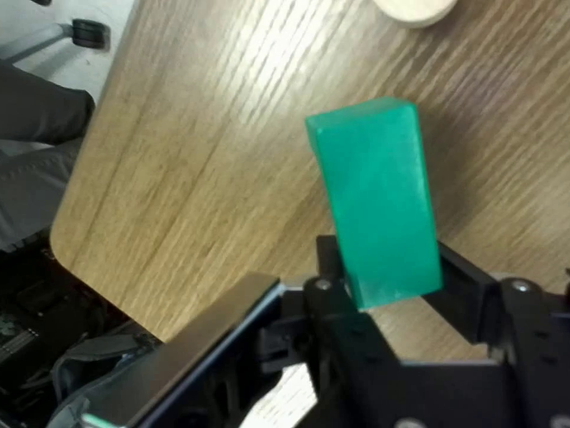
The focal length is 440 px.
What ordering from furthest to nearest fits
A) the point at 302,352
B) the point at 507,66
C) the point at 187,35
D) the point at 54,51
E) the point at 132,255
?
1. the point at 54,51
2. the point at 132,255
3. the point at 187,35
4. the point at 507,66
5. the point at 302,352

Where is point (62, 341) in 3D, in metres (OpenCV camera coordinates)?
(-0.442, 0.254, 0.898)

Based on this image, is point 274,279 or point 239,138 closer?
point 274,279

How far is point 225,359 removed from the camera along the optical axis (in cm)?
9.9

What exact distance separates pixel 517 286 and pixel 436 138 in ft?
0.219

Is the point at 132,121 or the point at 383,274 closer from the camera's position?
the point at 383,274

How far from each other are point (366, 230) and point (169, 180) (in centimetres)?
10.8

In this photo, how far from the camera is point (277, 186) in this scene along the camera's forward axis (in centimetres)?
18.9

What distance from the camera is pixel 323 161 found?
128mm

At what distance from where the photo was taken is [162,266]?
22.4 centimetres

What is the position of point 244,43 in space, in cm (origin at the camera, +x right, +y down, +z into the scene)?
(-1.6, -6.7, 17.3)

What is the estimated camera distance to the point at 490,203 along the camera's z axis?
6.35 inches

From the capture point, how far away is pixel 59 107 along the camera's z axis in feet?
2.252

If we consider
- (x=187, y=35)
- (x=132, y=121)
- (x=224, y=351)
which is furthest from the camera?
(x=132, y=121)

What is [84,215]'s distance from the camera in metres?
0.229

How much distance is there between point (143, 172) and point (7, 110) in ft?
1.724

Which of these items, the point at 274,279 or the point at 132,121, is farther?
the point at 132,121

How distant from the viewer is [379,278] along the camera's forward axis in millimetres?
138

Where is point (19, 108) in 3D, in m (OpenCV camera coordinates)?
(-0.367, -0.146, 0.630)

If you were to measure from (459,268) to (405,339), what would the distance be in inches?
2.81

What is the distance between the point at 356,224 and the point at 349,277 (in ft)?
0.058

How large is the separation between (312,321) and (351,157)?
4.9 centimetres

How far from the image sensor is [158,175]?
207mm
